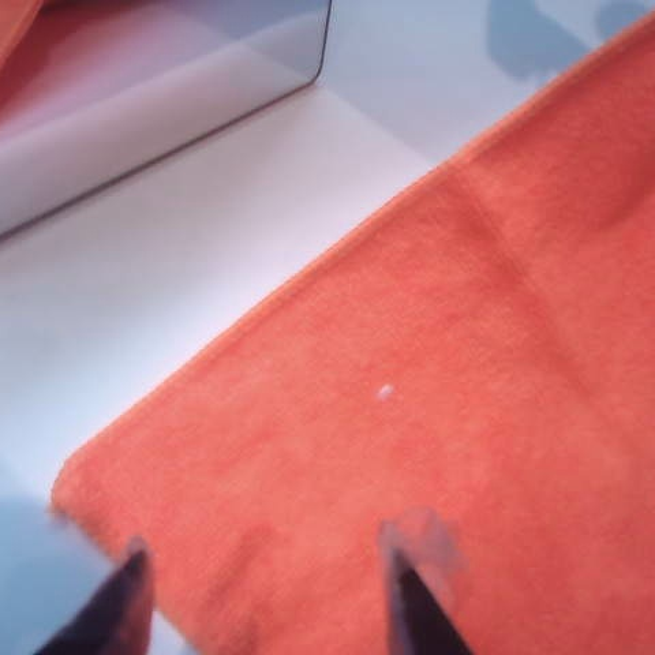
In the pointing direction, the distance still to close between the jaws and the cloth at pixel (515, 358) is 13.5 cm.
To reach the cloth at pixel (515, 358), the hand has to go right.
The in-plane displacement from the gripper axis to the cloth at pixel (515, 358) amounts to 7.8 cm right and 4.4 cm down.
